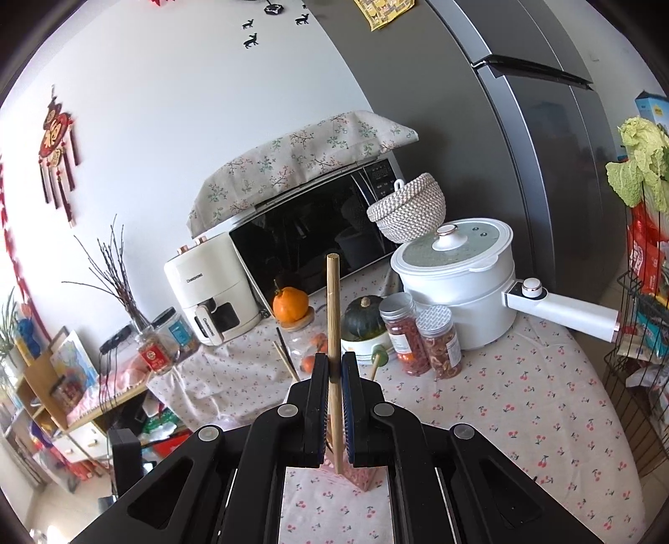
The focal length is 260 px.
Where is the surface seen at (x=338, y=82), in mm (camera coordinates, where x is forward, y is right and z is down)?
(756, 8, -828)

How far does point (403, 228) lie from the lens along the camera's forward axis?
48.1 centimetres

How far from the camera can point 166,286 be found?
33.38 inches

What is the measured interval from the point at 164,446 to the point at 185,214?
3.236 feet

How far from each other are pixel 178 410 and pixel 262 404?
32.7cm

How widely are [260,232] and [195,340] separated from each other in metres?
0.422

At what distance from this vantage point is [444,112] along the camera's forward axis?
503 mm

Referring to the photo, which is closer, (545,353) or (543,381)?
(543,381)

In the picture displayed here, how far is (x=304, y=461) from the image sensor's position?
2.49 inches

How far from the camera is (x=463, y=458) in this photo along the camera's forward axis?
0.165 feet

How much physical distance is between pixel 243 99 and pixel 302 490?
114.6 centimetres

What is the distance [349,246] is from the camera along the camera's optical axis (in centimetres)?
65.2

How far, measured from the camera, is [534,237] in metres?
0.459

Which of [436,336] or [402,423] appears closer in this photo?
[402,423]

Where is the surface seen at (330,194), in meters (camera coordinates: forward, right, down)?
(0.592, -0.015, -0.242)

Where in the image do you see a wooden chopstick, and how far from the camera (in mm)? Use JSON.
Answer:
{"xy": [333, 314], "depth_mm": 128}

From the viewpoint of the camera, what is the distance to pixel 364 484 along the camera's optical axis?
0.917ft

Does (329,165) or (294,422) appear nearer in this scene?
(294,422)
